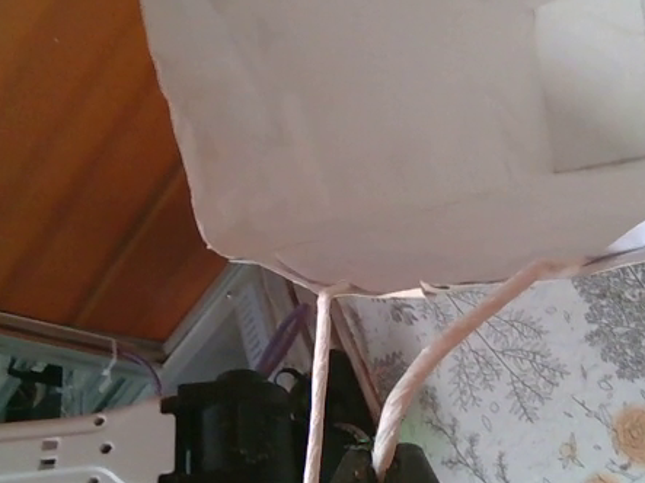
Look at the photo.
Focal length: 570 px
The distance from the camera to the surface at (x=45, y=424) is 324 mm.
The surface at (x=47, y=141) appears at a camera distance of 511 mm.
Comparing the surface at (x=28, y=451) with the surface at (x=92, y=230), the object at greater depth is the surface at (x=92, y=230).
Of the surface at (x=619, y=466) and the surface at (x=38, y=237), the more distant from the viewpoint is the surface at (x=38, y=237).
